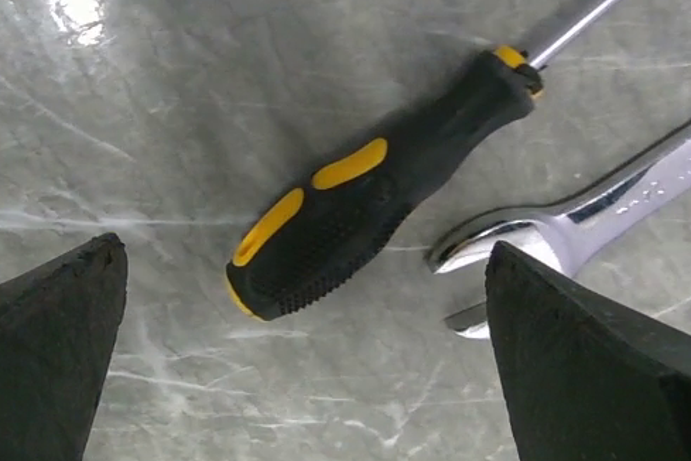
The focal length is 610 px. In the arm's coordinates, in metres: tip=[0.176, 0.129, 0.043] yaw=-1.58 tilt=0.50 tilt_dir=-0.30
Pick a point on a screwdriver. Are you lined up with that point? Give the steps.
Screwdriver: at (325, 229)
Spot straight below the gripper: (299, 224)
Offset right in the picture: about 0.007 m
Offset up in the picture: about -0.001 m
Picture right, in the arm's axes = (cos(yaw), sin(yaw)) = (cos(-1.58), sin(-1.58)) = (-0.009, -1.000)
Picture up, in the arm's axes = (-sin(yaw), cos(yaw)) = (1.000, -0.009)
Move = offset right * picture right + offset up * picture up = 0.007 * (-0.009, -1.000) + (-0.001) * (1.000, -0.009) = (-0.001, -0.007) m
New position = tip + move = (0.176, 0.129) + (-0.001, -0.007) = (0.175, 0.122) m
Length of the move = sqrt((-0.001)^2 + (-0.007)^2) = 0.007 m
Lined up (within 0.02 m)? 0.007 < 0.02, so yes
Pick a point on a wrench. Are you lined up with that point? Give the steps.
Wrench: at (563, 231)
Spot straight below the gripper: (299, 224)
Offset right in the picture: about 0.086 m
Offset up in the picture: about -0.017 m
Picture right, in the arm's axes = (cos(yaw), sin(yaw)) = (cos(-1.58), sin(-1.58)) = (-0.009, -1.000)
Picture up, in the arm's axes = (-sin(yaw), cos(yaw)) = (1.000, -0.009)
Move = offset right * picture right + offset up * picture up = 0.086 * (-0.009, -1.000) + (-0.017) * (1.000, -0.009) = (-0.018, -0.086) m
New position = tip + move = (0.176, 0.129) + (-0.018, -0.086) = (0.158, 0.043) m
Length of the move = sqrt((-0.018)^2 + (-0.086)^2) = 0.088 m
Lined up (within 0.02 m)? 0.088 >= 0.02, so no
